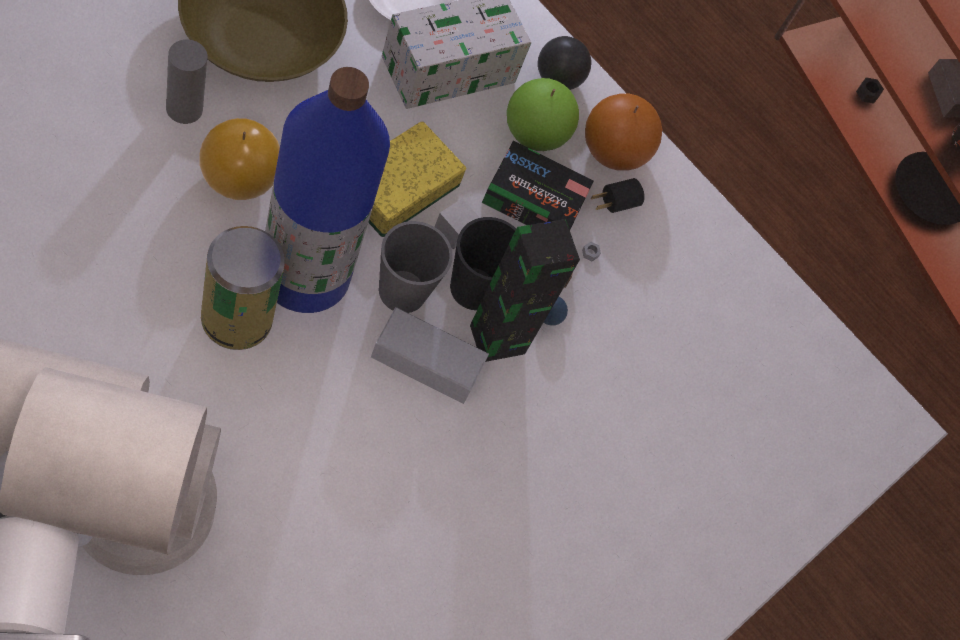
The bowl at column 266, row 34 to the point at column 318, row 363, how far? No need to be exact. -> 37 centimeters.
What's the range from the camera to the bowl at column 266, row 34? No need to be exact. -> 149 centimeters.
Kindly provide the distance between the cylinder at column 186, row 81 and the point at column 782, row 105. No need to be exact. -> 144 centimeters.
What's the depth of the ball at column 565, row 61 in this frame? No need to be exact. -> 150 centimeters.
